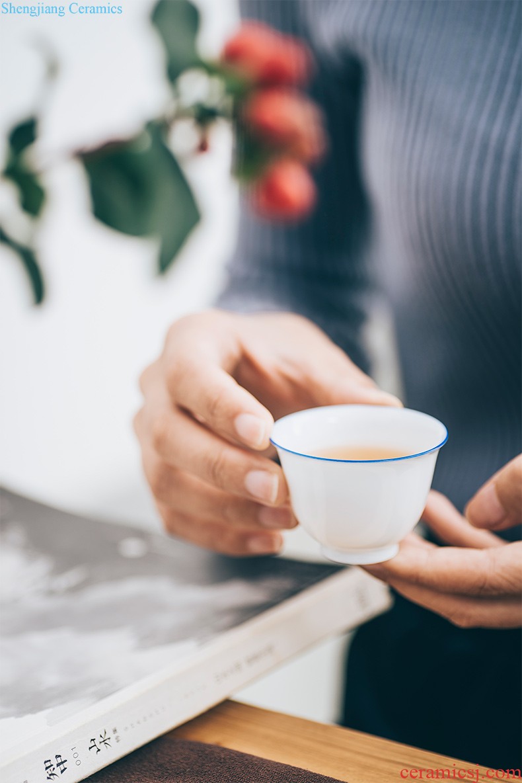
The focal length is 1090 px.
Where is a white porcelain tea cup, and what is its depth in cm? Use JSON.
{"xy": [359, 486], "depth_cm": 39.4}
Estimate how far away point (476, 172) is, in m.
0.501
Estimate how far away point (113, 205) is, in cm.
44.3
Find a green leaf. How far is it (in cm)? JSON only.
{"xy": [141, 192], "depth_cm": 44.3}
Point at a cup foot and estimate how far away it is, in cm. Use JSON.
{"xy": [361, 555], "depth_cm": 42.0}
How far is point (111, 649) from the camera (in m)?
0.430
